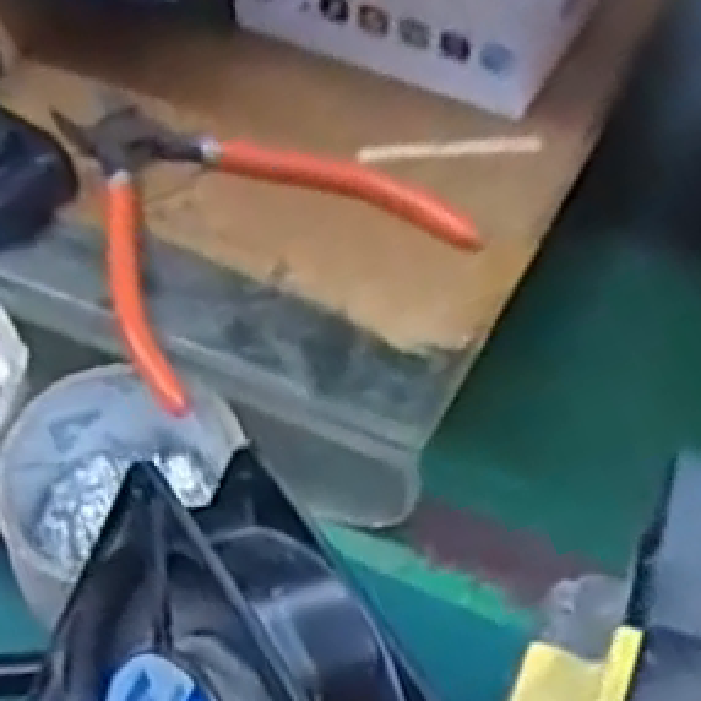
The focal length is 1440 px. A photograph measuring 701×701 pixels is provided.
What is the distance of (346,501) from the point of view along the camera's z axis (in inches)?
18.68

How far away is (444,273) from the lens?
0.494m

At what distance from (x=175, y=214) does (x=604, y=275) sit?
0.166 metres

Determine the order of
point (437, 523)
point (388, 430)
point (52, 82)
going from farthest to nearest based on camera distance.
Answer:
1. point (52, 82)
2. point (437, 523)
3. point (388, 430)

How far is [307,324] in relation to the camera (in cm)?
48.1

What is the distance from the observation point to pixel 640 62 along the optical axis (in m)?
0.566

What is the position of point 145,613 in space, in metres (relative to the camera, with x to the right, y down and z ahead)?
(-0.056, 0.072, 0.386)

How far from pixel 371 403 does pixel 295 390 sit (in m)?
0.025

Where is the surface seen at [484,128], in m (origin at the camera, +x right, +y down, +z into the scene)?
(0.048, -0.080, 0.532)

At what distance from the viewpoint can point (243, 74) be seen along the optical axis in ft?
1.834

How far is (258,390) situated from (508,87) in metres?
0.153

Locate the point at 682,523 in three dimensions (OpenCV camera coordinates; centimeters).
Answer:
(7.2, 3.8, 32.0)

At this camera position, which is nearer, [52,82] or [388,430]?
[388,430]

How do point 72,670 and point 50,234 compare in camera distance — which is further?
point 50,234

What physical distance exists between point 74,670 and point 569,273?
0.803 feet

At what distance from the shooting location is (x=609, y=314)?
564 millimetres

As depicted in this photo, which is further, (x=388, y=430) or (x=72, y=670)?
(x=388, y=430)

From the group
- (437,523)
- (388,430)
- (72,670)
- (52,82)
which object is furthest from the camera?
(52,82)

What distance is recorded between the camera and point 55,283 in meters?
0.497

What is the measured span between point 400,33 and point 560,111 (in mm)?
65

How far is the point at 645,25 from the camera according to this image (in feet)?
1.900

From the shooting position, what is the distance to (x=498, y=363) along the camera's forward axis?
53.8 cm

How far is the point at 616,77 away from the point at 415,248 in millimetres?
115
